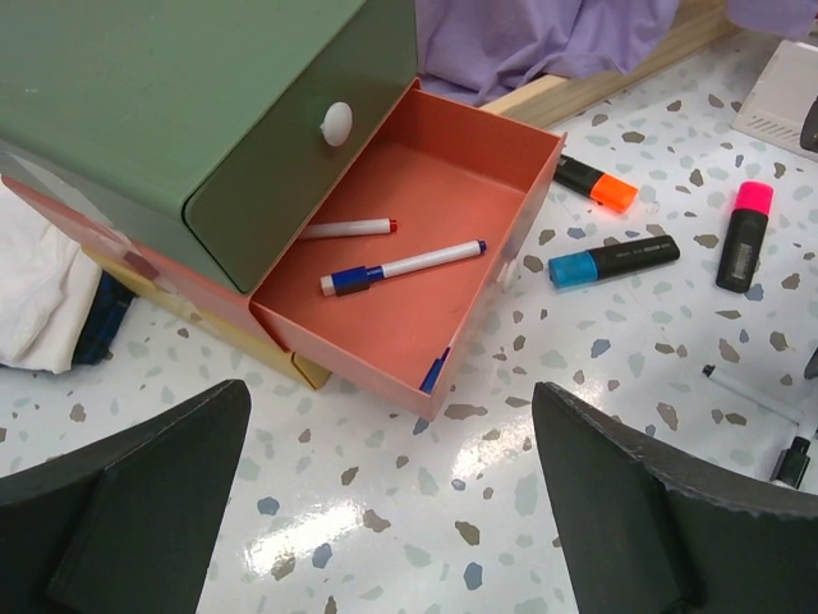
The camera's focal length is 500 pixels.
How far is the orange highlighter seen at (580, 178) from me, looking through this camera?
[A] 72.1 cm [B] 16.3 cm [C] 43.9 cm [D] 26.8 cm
C
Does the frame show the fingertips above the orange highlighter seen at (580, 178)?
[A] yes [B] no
B
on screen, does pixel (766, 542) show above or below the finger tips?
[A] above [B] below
B
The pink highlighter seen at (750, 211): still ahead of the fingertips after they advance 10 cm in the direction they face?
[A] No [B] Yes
B
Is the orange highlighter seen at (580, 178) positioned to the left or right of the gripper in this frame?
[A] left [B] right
B
